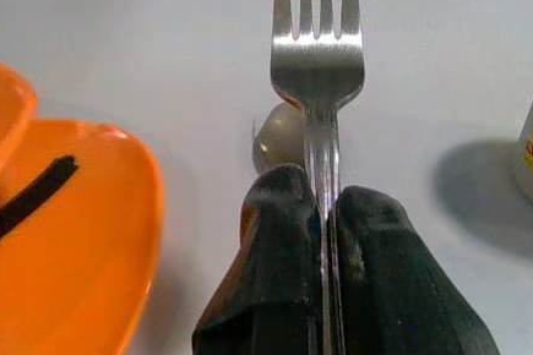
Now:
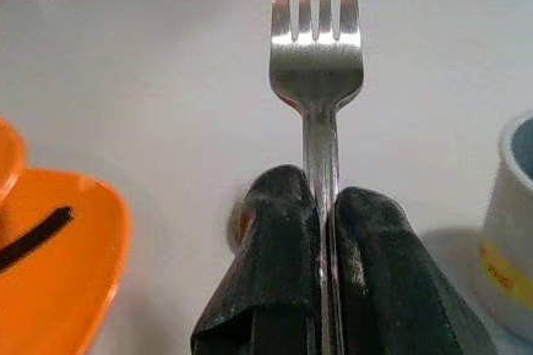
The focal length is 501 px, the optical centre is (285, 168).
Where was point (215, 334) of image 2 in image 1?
on the gripper
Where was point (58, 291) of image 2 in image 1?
[86, 245]
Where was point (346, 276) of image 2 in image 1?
on the gripper
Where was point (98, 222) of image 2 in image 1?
[113, 168]
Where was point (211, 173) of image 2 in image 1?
[218, 111]
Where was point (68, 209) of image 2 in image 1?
[71, 159]
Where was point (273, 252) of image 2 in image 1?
on the gripper
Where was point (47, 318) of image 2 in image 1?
[82, 274]
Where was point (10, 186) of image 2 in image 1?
[26, 125]
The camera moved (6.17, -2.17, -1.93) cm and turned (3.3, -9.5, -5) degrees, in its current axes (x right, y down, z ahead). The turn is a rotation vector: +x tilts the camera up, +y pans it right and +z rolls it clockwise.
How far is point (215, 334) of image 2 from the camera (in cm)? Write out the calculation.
In image 1: it moves with the camera, so can't triangulate
Estimated depth ≈ 6.4 cm
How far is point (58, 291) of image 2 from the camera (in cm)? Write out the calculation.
In image 1: (86, 245)
Lens distortion: small
Corrected for the turn = (86, 245) rotated by (-3.3, 9.5, 5) degrees = (169, 257)
Shift in x = 169 − 58 = 111 px
Pixels from centre = 169 − 285 = -116 px
Depth = (focal length × move right − pixels from centre × move ahead) / shift = (501 × 6.17 − (-116) × (-1.93)) / 111 = (3091.17 − 223.88) / 111 = 2867.29 / 111 = 25.8 cm
